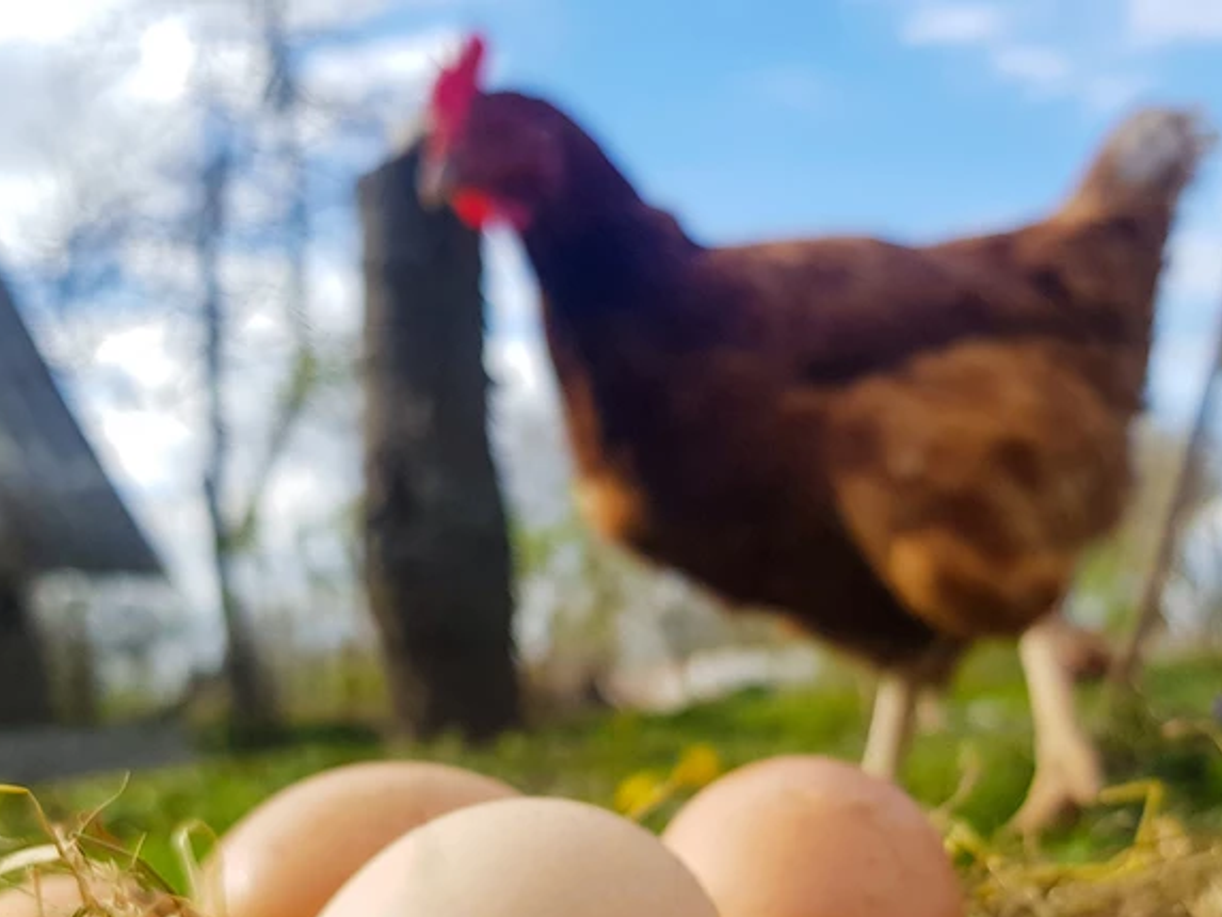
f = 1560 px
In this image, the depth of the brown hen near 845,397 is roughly 69 centimetres.
